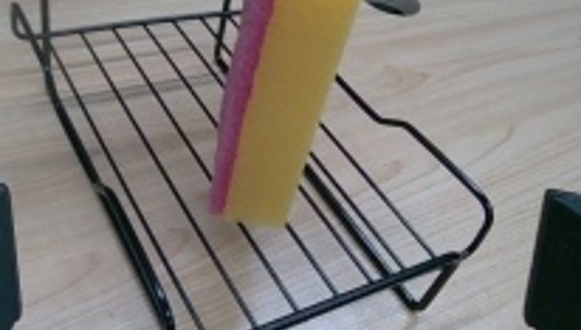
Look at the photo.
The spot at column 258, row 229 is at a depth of 29 centimetres.
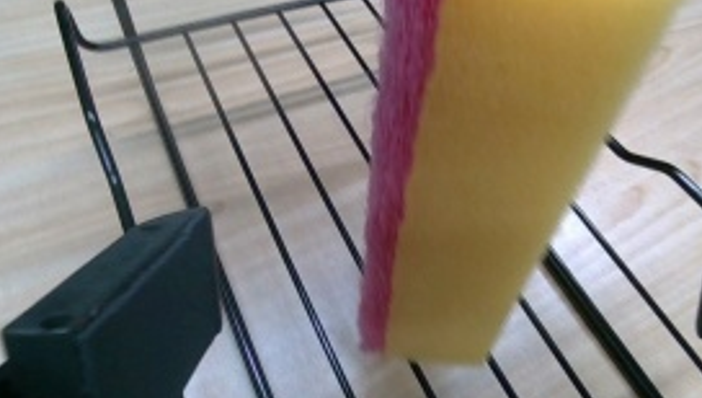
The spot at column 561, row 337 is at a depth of 18 centimetres.
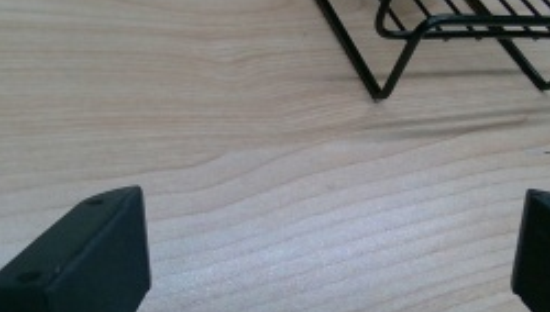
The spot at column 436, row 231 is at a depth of 17 centimetres.
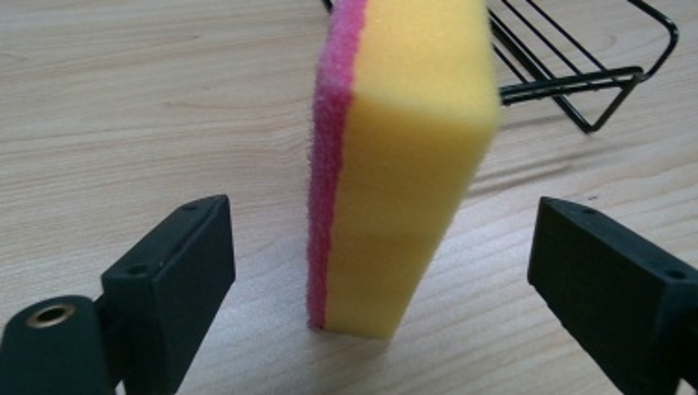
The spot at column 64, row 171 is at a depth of 18 centimetres.
